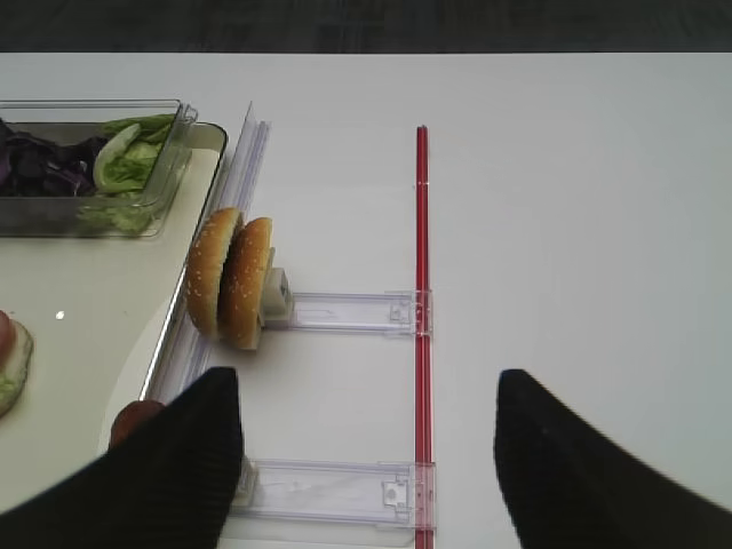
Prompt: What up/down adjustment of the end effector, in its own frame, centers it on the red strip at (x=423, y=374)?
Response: Down 0.148 meters

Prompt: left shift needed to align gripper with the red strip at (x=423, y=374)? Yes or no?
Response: No

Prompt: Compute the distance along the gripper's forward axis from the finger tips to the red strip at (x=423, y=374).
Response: 0.238 meters

